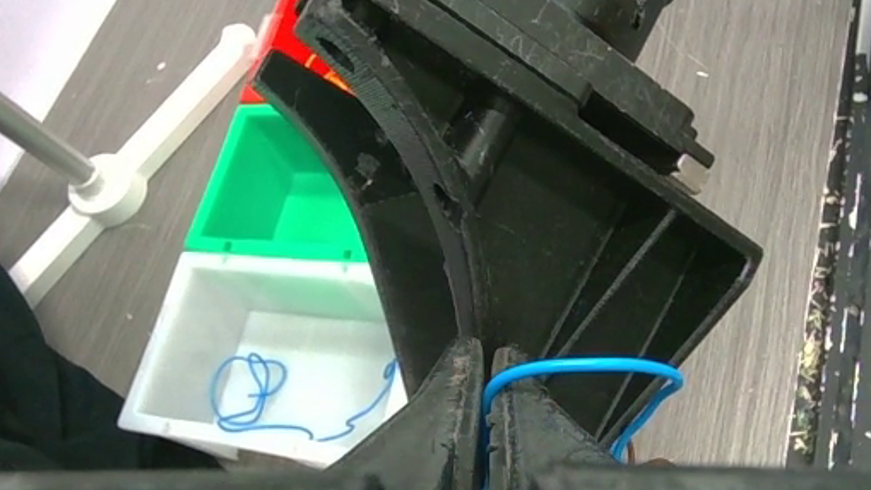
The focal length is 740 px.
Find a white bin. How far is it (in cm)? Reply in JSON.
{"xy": [290, 312], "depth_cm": 53.6}
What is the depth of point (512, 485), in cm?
7.7
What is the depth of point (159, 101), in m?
0.682
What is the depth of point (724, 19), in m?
0.565
